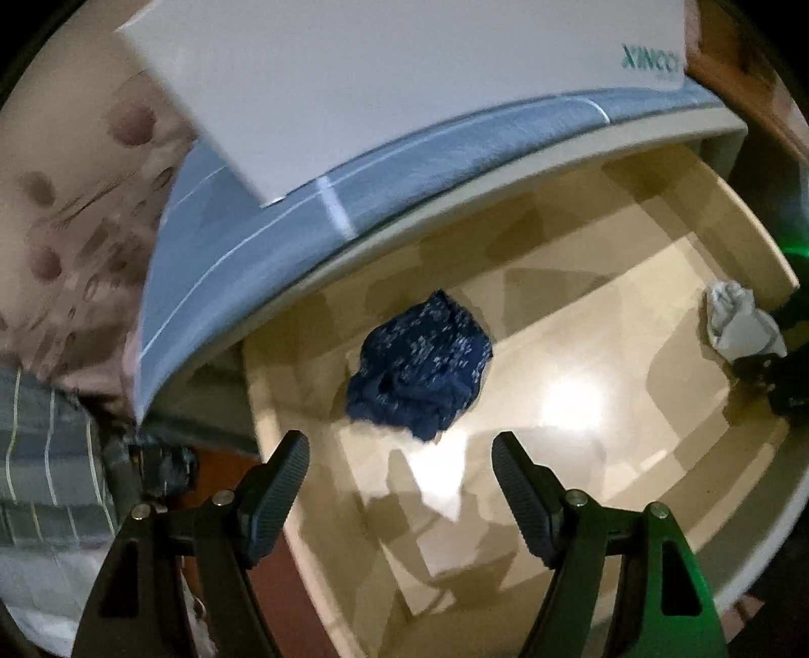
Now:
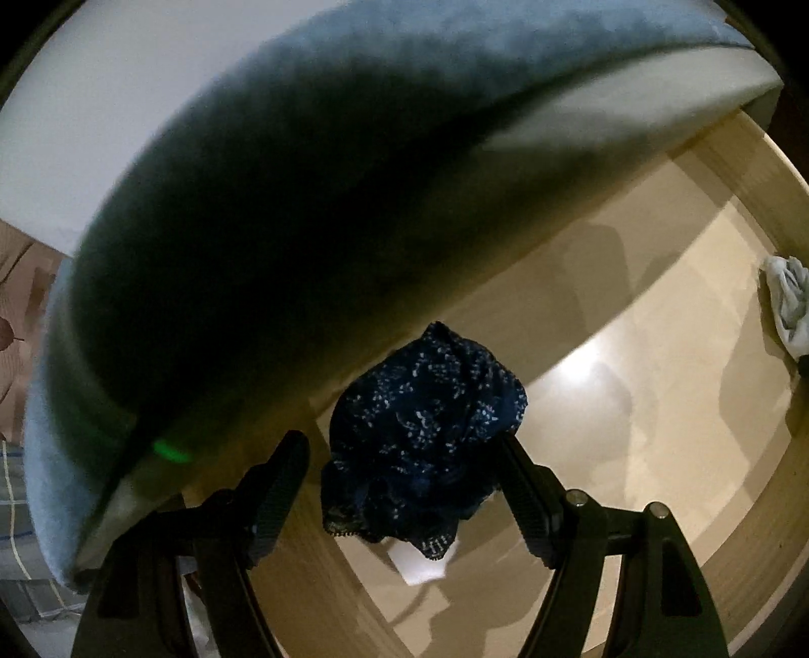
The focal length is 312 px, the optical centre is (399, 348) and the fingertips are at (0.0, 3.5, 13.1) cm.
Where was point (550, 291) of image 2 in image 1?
[520, 283]
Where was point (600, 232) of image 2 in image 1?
[564, 249]
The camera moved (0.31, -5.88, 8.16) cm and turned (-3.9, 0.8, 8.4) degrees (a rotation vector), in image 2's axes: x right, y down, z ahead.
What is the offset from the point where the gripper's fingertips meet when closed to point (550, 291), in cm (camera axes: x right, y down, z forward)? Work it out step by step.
Same point in image 1: (520, 283)
Lens distortion: too large to triangulate
Estimated depth ≈ 14.8 cm
Right of the camera ≈ 7.9 cm
Down from the camera ≈ -3.0 cm
From the fingertips = (right, down, depth) − fingertips = (7.9, -3.0, 14.8) − (0.0, 3.5, 13.1) = (7.9, -6.5, 1.7) cm
Between the fingers? no
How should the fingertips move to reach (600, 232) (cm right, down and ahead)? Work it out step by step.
Same point in image 1: (564, 249)
Lens distortion: too large to triangulate
Estimated depth ≈ 14.6 cm
Right of the camera ≈ 11.9 cm
Down from the camera ≈ -6.9 cm
From the fingertips = (right, down, depth) − fingertips = (11.9, -6.9, 14.6) − (0.0, 3.5, 13.1) = (11.9, -10.4, 1.5) cm
Between the fingers? no
